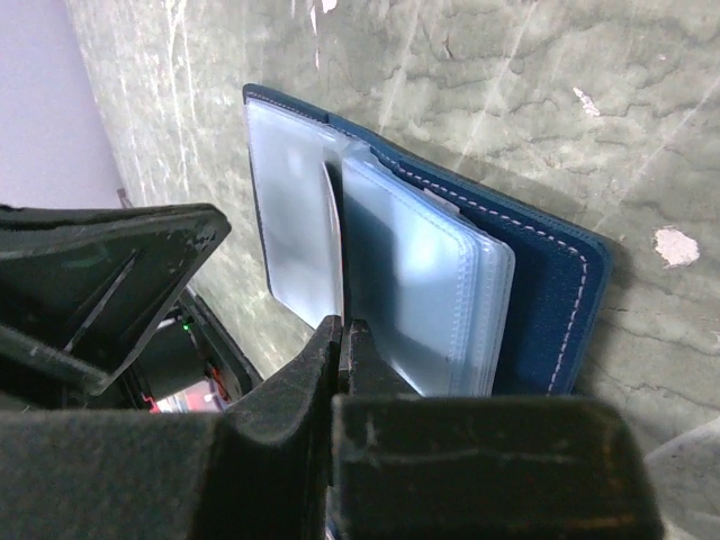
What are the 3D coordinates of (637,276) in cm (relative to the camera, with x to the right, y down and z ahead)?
(5.3, 0.1, 9.1)

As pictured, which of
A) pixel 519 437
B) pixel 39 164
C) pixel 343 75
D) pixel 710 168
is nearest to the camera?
pixel 519 437

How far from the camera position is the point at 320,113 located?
161 mm

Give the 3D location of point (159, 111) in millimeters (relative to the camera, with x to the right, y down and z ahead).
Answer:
(-142, -111, 344)

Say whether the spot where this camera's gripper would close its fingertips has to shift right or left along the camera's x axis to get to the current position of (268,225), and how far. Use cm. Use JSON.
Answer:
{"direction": "left", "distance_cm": 3.6}

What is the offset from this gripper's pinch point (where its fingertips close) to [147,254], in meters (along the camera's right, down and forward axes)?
(-0.084, -0.024, 0.052)

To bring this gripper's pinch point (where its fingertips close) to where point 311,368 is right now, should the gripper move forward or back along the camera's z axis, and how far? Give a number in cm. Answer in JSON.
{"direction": "back", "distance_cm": 5.0}

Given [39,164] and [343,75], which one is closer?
[343,75]

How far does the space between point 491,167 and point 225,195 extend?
8.00 inches

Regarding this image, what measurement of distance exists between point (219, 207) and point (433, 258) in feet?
0.694

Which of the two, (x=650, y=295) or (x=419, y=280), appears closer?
(x=650, y=295)

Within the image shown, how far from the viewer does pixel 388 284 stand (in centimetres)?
14.0

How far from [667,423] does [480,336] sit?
0.041 m

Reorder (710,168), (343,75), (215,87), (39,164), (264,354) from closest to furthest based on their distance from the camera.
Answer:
(710,168) < (343,75) < (215,87) < (264,354) < (39,164)

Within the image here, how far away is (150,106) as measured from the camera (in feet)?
1.179

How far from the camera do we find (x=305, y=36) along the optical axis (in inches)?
6.18

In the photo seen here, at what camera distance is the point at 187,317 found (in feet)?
1.528

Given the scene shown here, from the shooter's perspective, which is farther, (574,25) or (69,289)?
(69,289)

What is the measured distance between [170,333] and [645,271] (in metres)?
0.425

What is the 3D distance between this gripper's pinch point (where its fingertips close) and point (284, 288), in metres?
0.073

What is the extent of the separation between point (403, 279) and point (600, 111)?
0.064m

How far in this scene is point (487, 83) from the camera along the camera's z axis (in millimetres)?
104

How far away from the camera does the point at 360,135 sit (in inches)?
5.76

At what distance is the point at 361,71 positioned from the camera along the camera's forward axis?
0.139 m

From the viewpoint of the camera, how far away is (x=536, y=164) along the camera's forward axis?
3.99 inches

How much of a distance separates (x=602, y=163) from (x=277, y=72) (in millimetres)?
130

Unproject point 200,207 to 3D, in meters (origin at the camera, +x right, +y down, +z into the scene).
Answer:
(-0.069, -0.027, 0.213)
